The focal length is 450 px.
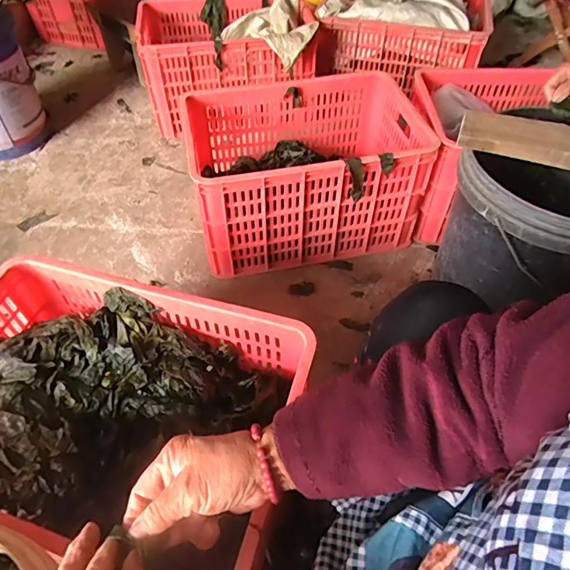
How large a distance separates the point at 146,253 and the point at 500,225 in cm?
85.7

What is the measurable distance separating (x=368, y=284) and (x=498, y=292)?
1.112ft

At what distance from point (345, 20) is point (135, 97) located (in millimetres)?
853

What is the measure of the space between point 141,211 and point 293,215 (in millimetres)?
529

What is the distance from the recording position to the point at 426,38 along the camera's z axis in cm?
165.4

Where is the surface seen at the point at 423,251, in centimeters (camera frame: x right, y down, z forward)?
(37.7, -9.1, 123.5)

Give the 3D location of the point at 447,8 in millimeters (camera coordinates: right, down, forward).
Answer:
(606, -1033, 1698)

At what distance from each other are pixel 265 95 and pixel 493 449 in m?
1.101

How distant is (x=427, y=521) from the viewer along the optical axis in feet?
1.144

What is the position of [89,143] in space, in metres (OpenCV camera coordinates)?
(-0.679, -0.491, 1.579)

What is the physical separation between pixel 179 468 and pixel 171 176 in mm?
1227

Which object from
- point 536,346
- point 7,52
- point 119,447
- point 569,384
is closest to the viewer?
point 569,384

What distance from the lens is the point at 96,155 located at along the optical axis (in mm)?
1528

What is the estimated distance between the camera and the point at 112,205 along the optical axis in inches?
52.99

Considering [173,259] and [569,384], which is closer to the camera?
[569,384]

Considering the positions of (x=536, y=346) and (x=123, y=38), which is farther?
(x=123, y=38)

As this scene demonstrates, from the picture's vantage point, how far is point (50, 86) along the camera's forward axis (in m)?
1.810

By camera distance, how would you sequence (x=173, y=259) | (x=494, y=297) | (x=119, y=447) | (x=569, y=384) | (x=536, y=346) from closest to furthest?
1. (x=569, y=384)
2. (x=536, y=346)
3. (x=119, y=447)
4. (x=494, y=297)
5. (x=173, y=259)

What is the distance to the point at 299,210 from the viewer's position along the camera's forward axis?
104.0cm

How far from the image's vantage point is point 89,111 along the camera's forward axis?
1748mm

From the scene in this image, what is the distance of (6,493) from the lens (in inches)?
24.22

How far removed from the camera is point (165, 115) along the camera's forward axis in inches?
59.81

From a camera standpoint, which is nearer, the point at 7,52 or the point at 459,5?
the point at 7,52
